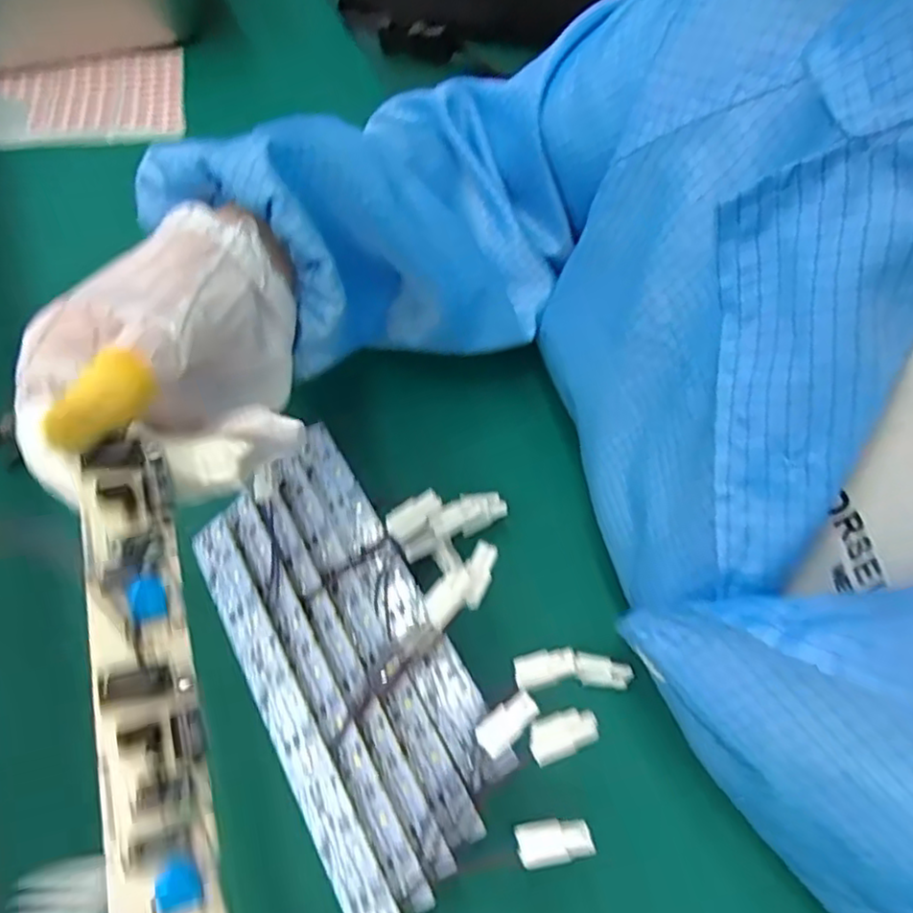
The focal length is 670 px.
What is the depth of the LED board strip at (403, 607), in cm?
32.3
